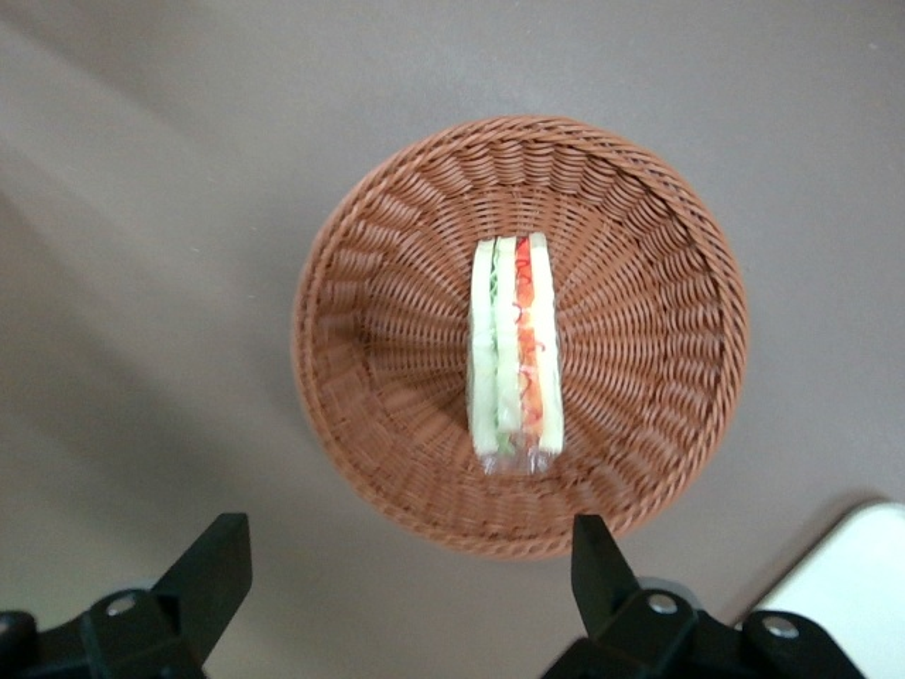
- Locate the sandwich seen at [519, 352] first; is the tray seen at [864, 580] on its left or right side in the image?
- Right
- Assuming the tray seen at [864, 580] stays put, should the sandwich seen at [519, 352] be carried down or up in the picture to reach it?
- Down
